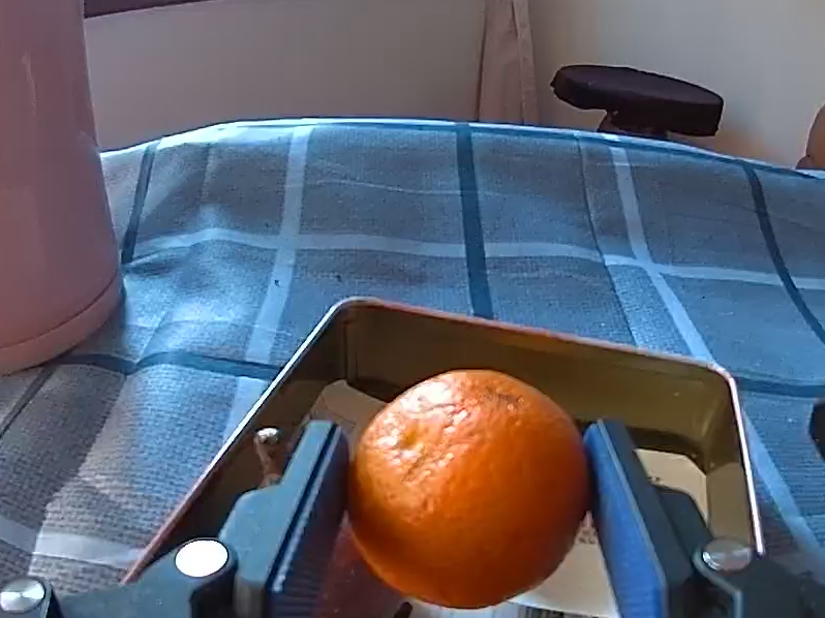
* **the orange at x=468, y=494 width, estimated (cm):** 4.2
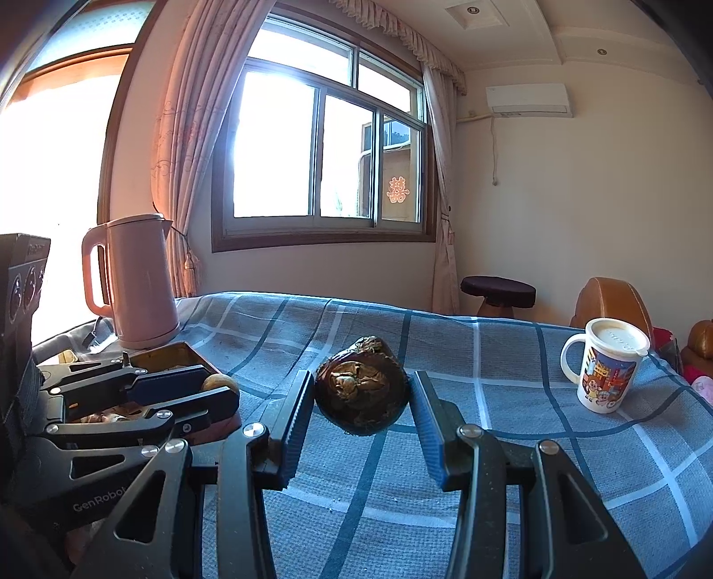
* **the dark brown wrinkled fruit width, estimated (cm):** 4.0
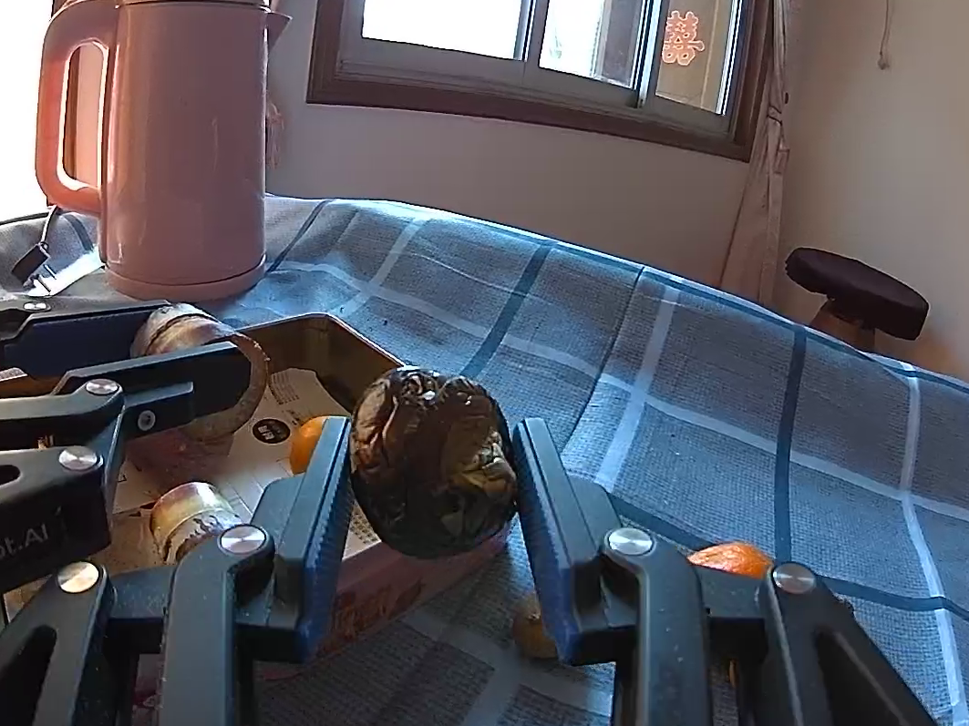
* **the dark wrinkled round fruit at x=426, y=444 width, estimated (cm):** 3.1
